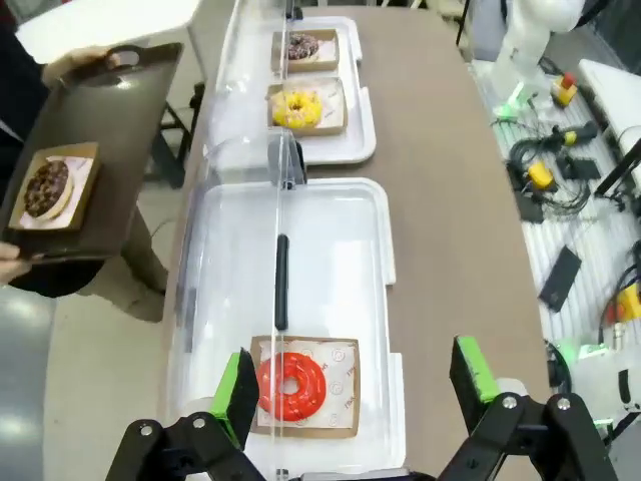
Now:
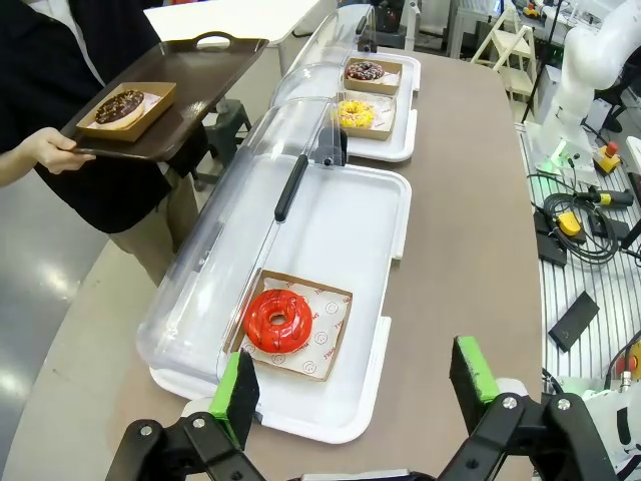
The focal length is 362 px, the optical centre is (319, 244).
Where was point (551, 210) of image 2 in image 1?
[519, 162]
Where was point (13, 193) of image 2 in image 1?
out of view
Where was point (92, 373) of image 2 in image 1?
[95, 411]
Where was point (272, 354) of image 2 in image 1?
[295, 421]
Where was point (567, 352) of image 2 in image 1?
[558, 312]
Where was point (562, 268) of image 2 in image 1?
[540, 224]
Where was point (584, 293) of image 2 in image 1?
[564, 247]
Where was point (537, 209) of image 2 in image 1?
[507, 165]
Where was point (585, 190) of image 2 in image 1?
[549, 132]
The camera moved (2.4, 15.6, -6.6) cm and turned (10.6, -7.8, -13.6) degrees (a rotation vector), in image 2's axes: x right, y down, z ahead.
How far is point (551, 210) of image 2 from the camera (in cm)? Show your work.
Same point in image 1: (519, 162)
Lens distortion: too large to triangulate
Depth: about 77.5 cm
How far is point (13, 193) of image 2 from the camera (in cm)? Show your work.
Same point in image 1: out of view, so can't triangulate
Depth: about 204.3 cm
